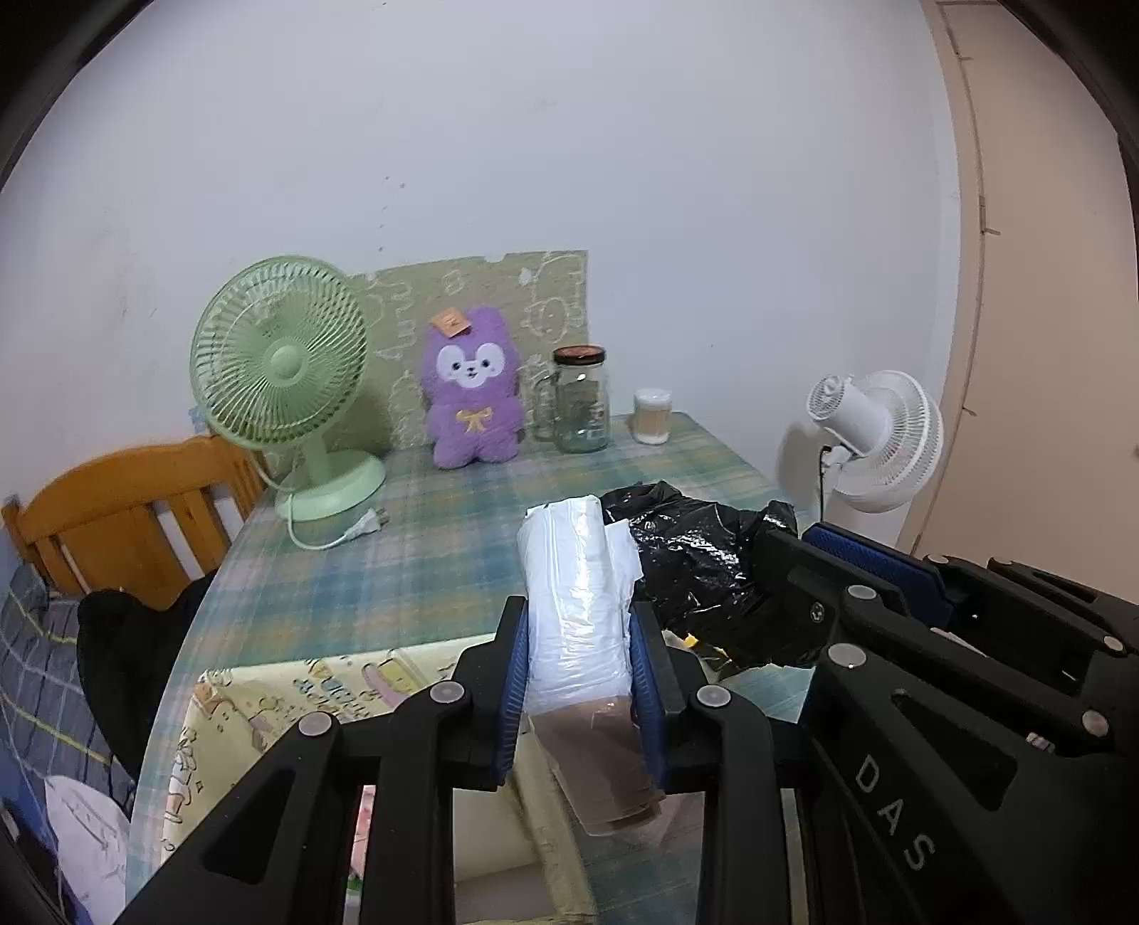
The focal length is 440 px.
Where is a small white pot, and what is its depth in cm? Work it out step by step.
Pixel: (653, 416)
Edge pixels: (649, 445), (653, 389)
Size in pixels = sqrt((653 - 649)**2 + (445 - 389)**2) = 56 px
Real size ~ 8.3 cm
Distance = focal length * real size / size in pixels = 440 * 8.3 / 56 = 65.2 cm
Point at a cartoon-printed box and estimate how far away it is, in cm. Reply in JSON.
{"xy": [285, 698], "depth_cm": 19.0}
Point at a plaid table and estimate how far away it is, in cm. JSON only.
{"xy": [442, 512], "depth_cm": 49.9}
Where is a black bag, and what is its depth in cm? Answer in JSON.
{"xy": [695, 563], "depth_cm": 12.9}
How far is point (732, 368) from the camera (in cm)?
74.6
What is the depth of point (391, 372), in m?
0.599
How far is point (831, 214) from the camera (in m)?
0.623
